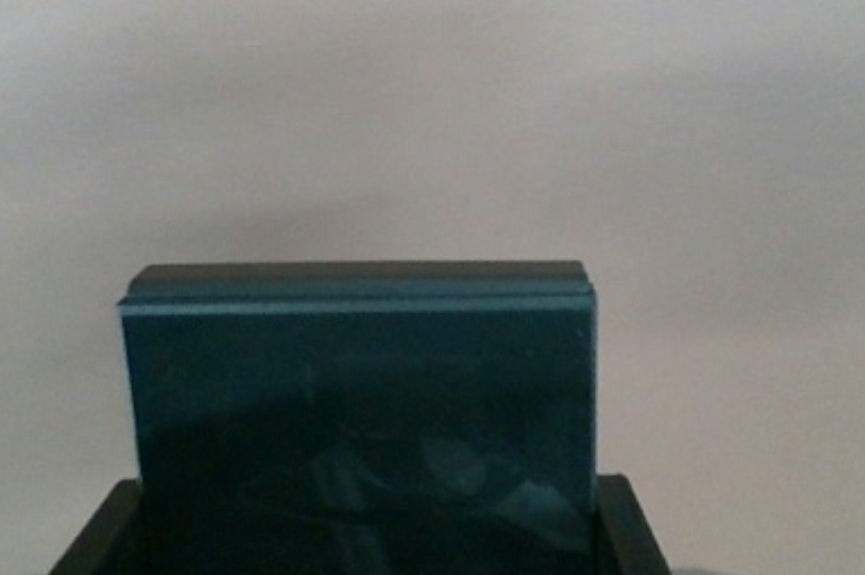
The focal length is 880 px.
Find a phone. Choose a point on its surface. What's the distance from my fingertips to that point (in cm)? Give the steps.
Where the fingertips would meet: pixel (373, 505), depth ≈ 16.4 cm
Phone: pixel (367, 433), depth ≈ 12.7 cm
Forward = object depth - fingertip depth = 12.7 - 16.4 = -3.7 cm
Right of the fingertips ≈ 0.2 cm
Down from the fingertips ≈ -2.4 cm
Straight-line distance = sqrt(forward^2 + right^2 + down^2) = sqrt((-3.7)^2 + 0.2^2 + (-2.4)^2) = 4.4 cm
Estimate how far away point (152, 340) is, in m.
0.126
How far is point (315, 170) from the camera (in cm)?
27.7
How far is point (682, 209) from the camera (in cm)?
27.9
